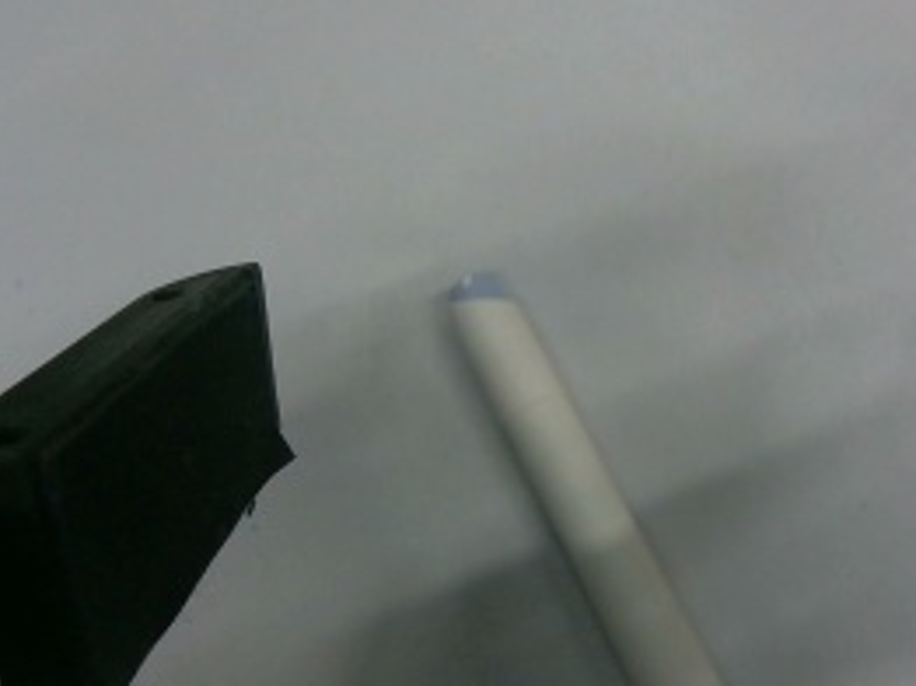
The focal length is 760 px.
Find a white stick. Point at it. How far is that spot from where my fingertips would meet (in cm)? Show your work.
Where the fingertips would meet: at (638, 319), depth: about 11.4 cm
White stick: at (568, 477), depth: about 13.7 cm
Forward = object depth - fingertip depth = 13.7 - 11.4 = 2.3 cm
Right of the fingertips: about -1.1 cm
Down from the fingertips: about 3.0 cm
Total distance = sqrt(forward^2 + right^2 + down^2) = sqrt(2.3^2 + (-1.1)^2 + 3.0^2) = 3.9 cm
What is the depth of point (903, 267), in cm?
15.2
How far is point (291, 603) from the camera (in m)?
0.133
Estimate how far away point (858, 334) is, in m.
0.147
